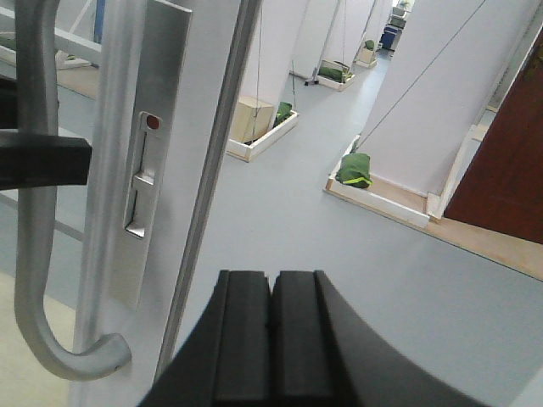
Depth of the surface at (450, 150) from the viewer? Around 9 ft.
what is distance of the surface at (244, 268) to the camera Around 6 ft.
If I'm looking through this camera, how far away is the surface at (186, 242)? Around 1 ft.
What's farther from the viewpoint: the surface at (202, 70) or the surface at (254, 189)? The surface at (254, 189).
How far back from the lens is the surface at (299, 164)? Around 9 ft.
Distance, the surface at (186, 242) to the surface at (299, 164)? Around 8 ft.
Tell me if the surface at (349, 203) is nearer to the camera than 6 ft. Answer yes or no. No.
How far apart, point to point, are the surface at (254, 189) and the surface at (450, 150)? Around 4 ft.
